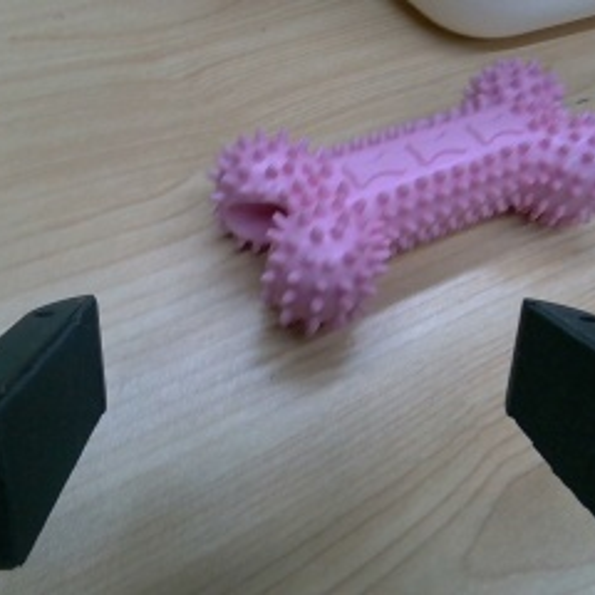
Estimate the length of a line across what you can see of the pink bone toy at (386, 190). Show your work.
Physical size ~ 9.9 cm
Edges: (254, 247), (568, 113)
Apparent size = sqrt((568 - 254)**2 + (247 - 113)**2) = 341 px
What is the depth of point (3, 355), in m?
0.07
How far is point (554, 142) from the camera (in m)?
0.15
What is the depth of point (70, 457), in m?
0.08
